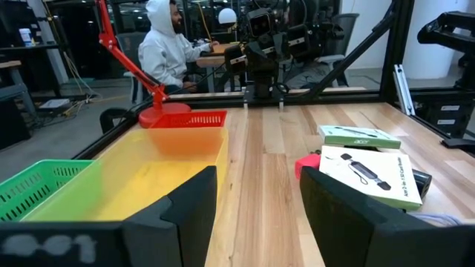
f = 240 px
Input: Does the package at 373,171 lie left or right of the jaws?
Output: right
Input: Along the approach axis only, how far from the fingertips to the package at 373,171?
Output: 19.2 centimeters
